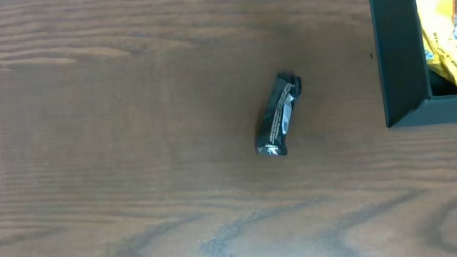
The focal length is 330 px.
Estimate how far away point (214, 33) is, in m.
0.352
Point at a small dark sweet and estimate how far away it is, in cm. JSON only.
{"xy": [286, 92], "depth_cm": 31.5}
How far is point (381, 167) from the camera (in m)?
0.323
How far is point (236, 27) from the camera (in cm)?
35.1
